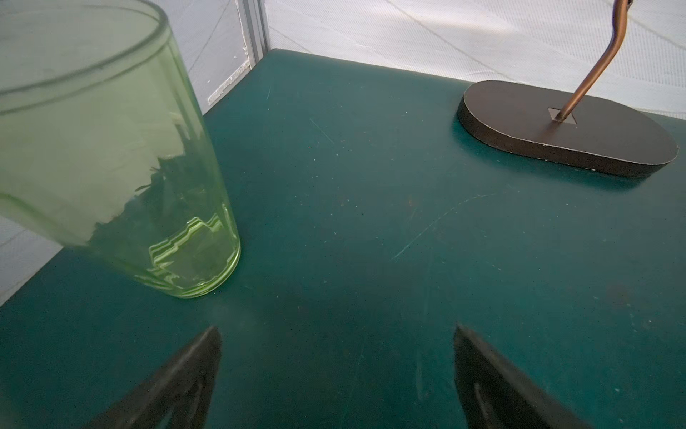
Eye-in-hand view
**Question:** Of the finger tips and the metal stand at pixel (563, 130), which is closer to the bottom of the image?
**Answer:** the finger tips

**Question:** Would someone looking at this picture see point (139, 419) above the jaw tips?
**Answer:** no

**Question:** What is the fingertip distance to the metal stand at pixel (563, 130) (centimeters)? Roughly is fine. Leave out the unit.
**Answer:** 32

